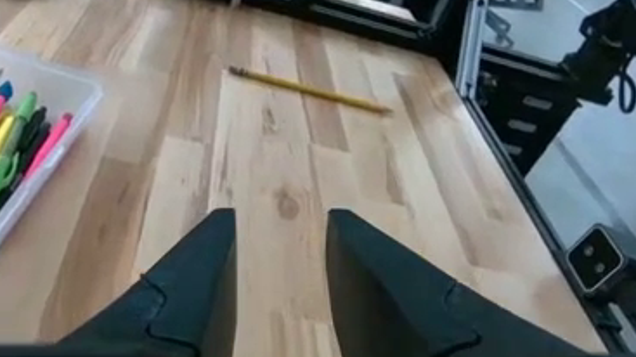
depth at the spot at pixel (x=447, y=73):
80.8 centimetres
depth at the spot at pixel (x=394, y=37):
82.4 centimetres
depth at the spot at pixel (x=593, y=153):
322.0 centimetres
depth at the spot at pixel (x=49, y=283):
31.8 centimetres
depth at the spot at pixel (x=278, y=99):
58.4 centimetres
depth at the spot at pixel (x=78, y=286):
32.5 centimetres
